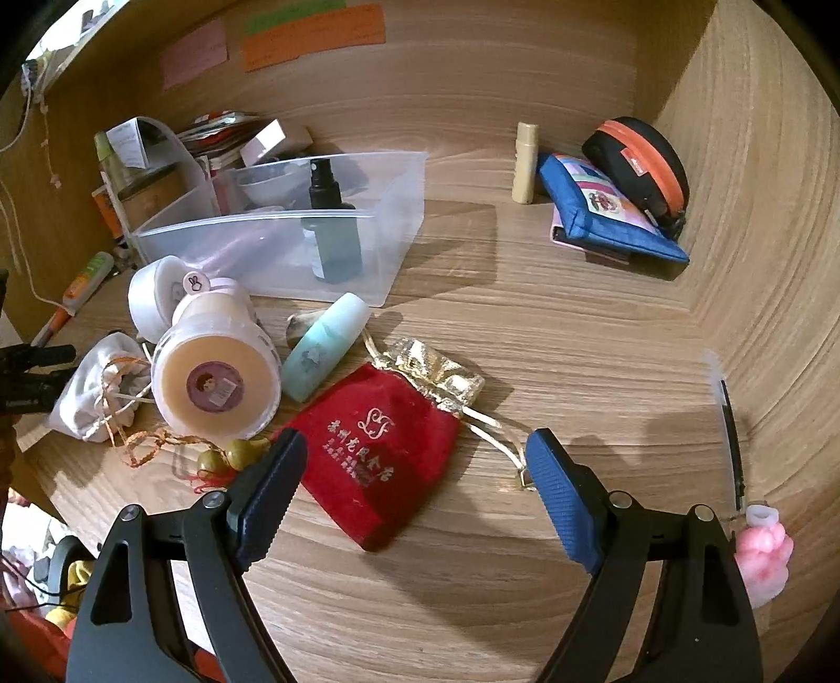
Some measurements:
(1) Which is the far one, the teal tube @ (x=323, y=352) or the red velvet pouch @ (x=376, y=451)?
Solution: the teal tube
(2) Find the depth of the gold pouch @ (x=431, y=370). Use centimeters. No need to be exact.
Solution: ~16 cm
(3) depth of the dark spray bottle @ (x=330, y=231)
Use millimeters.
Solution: ~180 mm
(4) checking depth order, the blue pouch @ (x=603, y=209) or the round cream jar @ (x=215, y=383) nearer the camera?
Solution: the round cream jar
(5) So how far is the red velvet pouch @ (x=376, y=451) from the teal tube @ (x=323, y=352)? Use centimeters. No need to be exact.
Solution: ~7 cm
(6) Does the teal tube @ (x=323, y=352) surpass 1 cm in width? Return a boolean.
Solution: true
